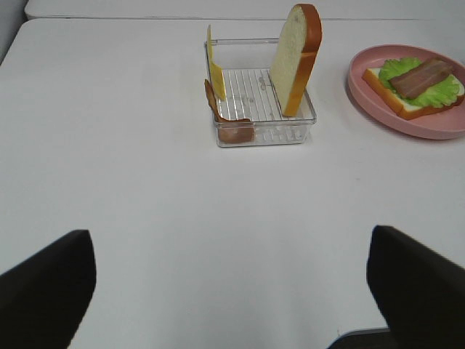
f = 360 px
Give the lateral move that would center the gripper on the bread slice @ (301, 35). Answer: right 9.4 cm
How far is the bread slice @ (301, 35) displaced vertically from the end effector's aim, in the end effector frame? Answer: up 5.6 cm
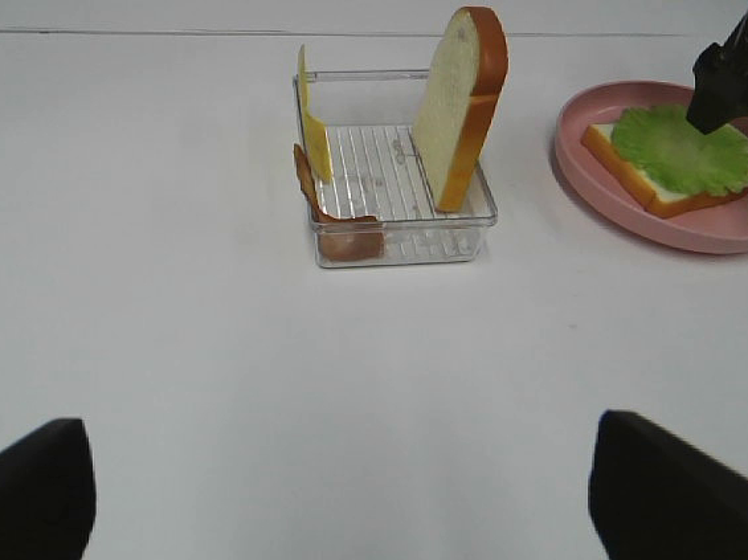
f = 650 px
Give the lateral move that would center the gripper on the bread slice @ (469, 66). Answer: right 9.4 cm
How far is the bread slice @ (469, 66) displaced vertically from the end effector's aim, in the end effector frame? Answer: up 5.5 cm
